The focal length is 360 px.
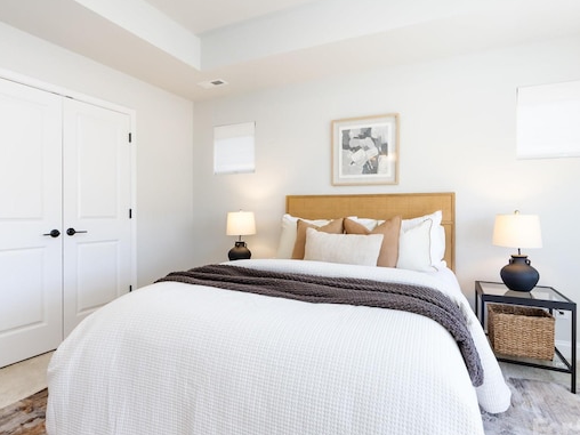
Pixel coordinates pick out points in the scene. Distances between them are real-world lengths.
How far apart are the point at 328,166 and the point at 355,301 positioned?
2167 millimetres

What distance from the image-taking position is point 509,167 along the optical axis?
112 inches

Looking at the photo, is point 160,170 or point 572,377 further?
point 160,170

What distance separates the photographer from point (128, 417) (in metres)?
1.32

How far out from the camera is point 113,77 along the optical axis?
3275mm

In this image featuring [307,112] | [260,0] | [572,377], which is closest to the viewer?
[572,377]

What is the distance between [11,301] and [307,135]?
2.78 meters

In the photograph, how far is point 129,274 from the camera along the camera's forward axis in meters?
3.50

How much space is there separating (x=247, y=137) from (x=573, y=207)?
2.93 meters

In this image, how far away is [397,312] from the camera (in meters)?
1.38

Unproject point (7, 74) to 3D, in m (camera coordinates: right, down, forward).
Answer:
(-1.99, -1.00, 2.49)

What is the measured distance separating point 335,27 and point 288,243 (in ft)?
5.67

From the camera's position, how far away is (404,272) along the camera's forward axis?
6.50 ft

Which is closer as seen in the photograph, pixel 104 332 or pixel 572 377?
pixel 104 332

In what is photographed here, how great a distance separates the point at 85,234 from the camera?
3.07m

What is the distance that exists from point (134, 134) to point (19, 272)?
5.13 feet

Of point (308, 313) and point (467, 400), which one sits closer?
point (467, 400)

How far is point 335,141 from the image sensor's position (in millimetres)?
3435

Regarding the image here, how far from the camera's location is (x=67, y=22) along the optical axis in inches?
96.7

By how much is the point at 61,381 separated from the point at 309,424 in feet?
3.53

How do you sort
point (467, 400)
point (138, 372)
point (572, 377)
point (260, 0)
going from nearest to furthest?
point (467, 400) → point (138, 372) → point (572, 377) → point (260, 0)

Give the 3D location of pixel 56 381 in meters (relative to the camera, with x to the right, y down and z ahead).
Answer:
(-0.96, 0.67, 1.48)

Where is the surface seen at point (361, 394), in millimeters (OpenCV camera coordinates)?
(201, 499, 1028)
